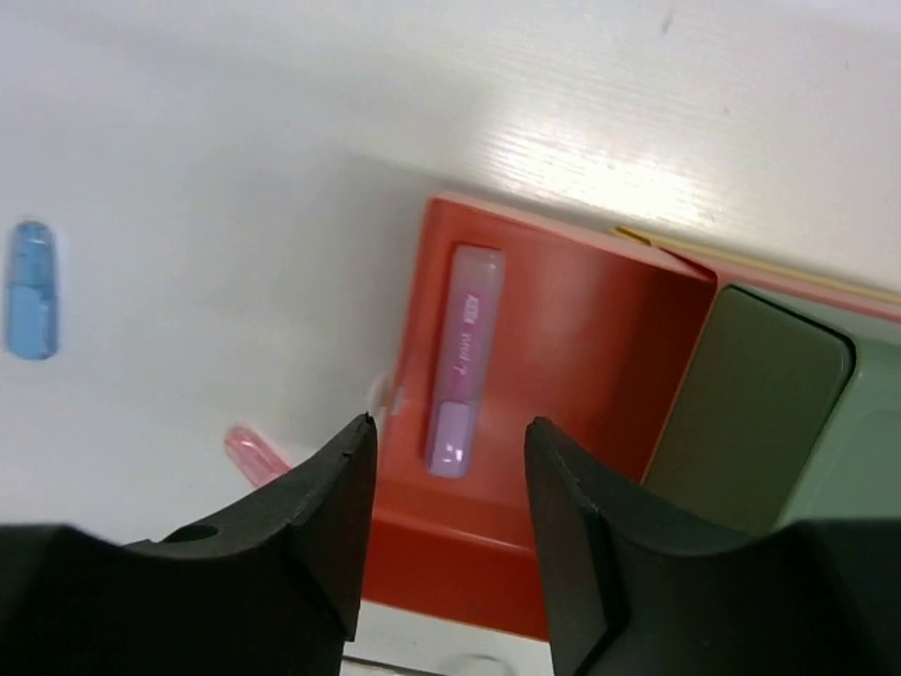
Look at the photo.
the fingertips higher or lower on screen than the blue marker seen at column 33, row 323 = lower
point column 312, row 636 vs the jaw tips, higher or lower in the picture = lower
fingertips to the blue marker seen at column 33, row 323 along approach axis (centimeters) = 15
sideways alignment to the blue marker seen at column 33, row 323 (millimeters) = left by 259
